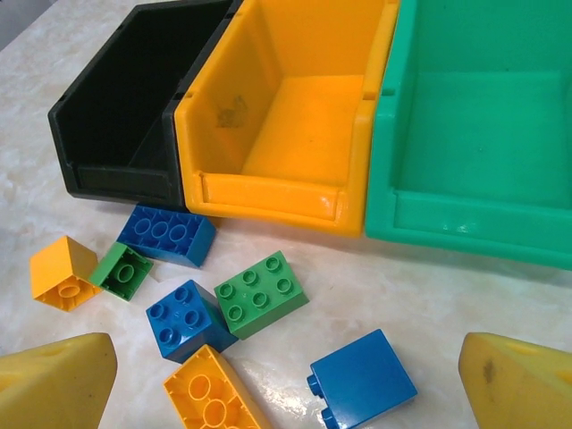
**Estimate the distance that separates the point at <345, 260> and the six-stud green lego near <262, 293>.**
about 5.9 centimetres

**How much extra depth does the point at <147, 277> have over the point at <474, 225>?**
about 8.5 centimetres

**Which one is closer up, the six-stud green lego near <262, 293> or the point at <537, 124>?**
the six-stud green lego near <262, 293>

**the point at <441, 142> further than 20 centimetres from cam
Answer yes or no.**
yes

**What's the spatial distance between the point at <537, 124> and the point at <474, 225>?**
about 12.0 centimetres

